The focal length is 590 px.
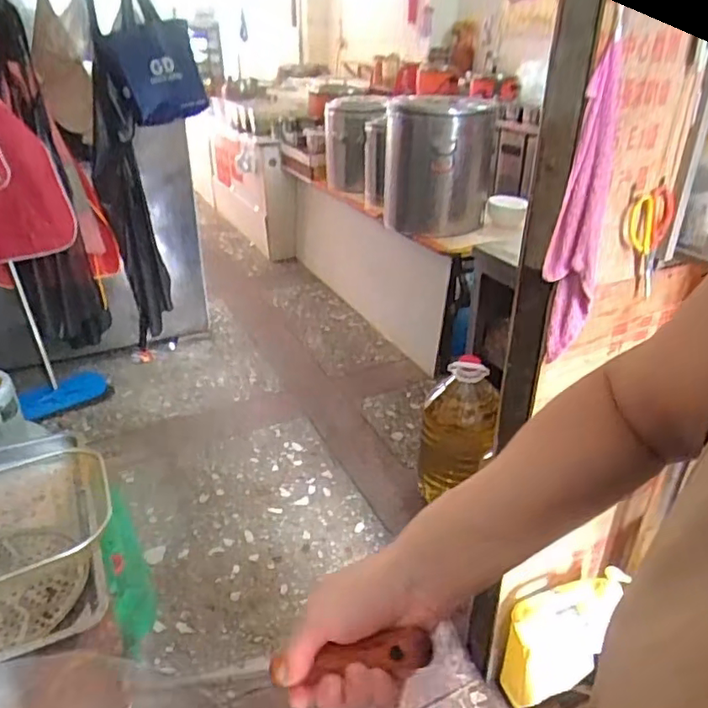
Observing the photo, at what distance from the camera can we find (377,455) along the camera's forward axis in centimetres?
224.5

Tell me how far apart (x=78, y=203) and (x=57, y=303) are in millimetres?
461

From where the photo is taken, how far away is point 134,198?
2.647m

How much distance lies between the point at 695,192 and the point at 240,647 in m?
1.457

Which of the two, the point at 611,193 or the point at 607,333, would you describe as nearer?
the point at 611,193

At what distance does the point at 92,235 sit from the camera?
8.753 feet

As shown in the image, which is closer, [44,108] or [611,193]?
[611,193]

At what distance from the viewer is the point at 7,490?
1.077 m

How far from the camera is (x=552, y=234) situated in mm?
894

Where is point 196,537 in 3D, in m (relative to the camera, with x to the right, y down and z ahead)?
(-0.494, 0.575, 1.850)

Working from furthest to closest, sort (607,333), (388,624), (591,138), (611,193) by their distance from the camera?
(607,333) > (611,193) > (591,138) > (388,624)

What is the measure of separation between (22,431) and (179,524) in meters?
0.632

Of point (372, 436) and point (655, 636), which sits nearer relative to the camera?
point (655, 636)

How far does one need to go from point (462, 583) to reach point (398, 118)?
7.269ft

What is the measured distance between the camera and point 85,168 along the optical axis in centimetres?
257.5

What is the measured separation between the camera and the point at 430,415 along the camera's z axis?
1.869m

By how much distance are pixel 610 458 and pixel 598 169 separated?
0.551 metres

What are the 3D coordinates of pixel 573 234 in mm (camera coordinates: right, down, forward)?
(316, -173, 853)

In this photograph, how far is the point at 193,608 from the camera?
161.8 centimetres

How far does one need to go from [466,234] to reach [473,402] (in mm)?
967

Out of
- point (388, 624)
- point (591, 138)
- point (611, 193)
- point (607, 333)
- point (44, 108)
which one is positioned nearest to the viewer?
point (388, 624)

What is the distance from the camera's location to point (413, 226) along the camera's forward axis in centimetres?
256.8

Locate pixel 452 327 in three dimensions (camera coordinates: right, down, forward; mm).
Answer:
(439, -118, 2627)
